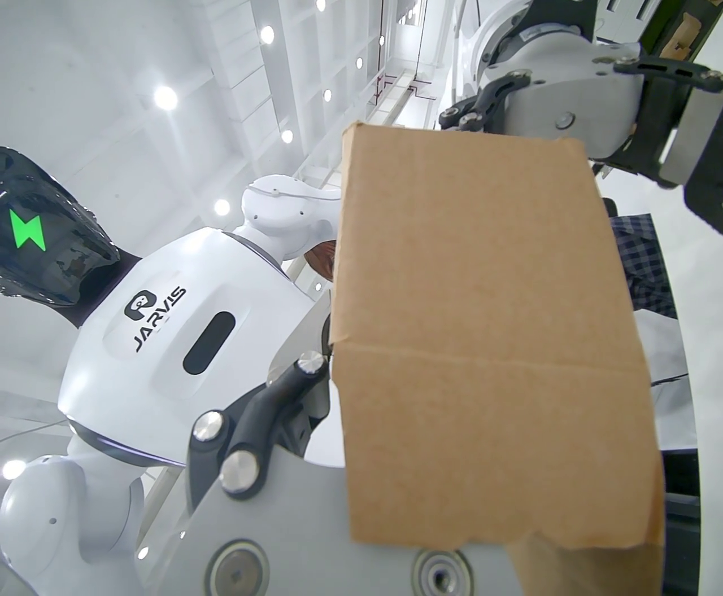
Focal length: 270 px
Operator: Given the spot at 96,148 and the spot at 582,44, return the one farther from the camera.
Robot: the spot at 96,148
Operator: Given the spot at 87,118 and the spot at 394,65, return the one farther from the camera.
Robot: the spot at 394,65
Operator: Given the spot at 298,350 and the spot at 308,114, return the one farther from the camera.
Robot: the spot at 308,114
Operator: Determine whether the spot at 122,112 is positioned at a distance of less than 8 m from the camera.
Robot: yep
Operator: Compute the norm of the vector from the spot at 96,148 to the spot at 122,112. Answer in meters. Roughly is fine.
Robot: 0.6 m
Operator: So how far is the spot at 582,44 from the spot at 87,118? Answer in meters. Roughly is fine.
Robot: 4.6 m
